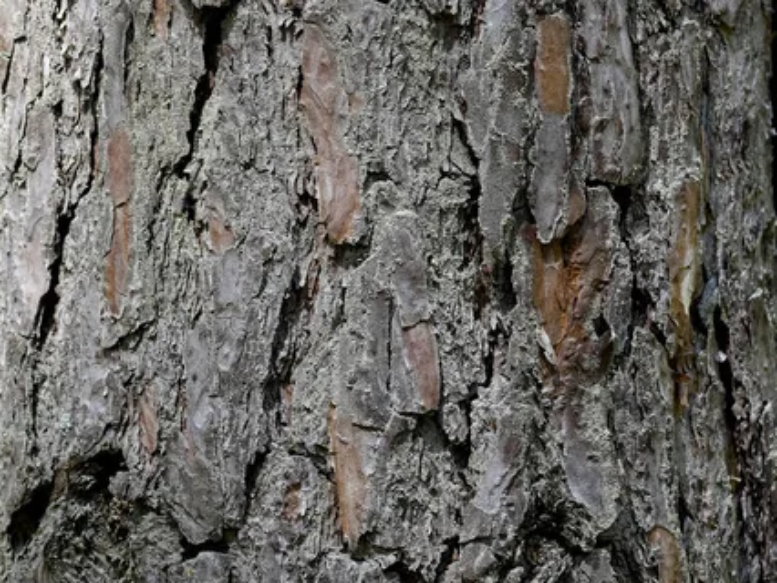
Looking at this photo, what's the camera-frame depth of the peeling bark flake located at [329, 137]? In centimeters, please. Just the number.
79.9

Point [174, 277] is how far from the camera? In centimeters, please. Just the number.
81.6

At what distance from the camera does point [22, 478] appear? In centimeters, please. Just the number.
84.8

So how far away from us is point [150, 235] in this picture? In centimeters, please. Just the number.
82.0

